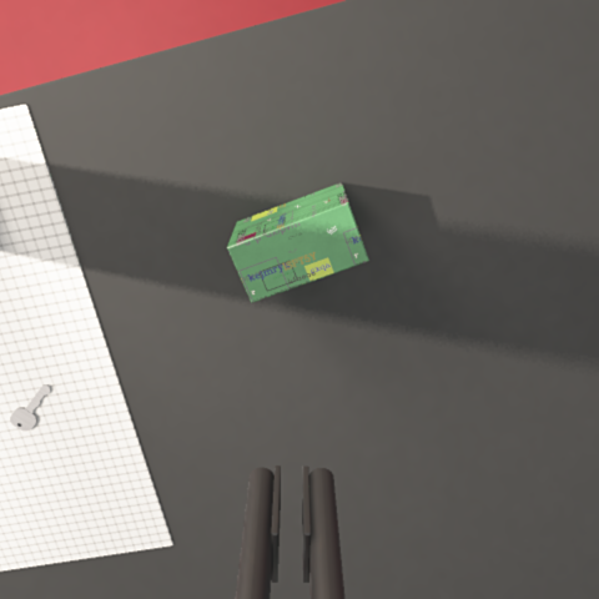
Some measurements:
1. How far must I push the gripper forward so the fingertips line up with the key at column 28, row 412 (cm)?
31.2
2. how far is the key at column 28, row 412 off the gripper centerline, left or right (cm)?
22.8 left
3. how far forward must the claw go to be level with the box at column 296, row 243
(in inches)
9.6
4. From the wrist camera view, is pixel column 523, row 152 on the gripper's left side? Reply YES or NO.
NO
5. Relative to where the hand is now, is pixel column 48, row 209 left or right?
left
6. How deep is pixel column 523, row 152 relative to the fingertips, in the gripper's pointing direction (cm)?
31.3
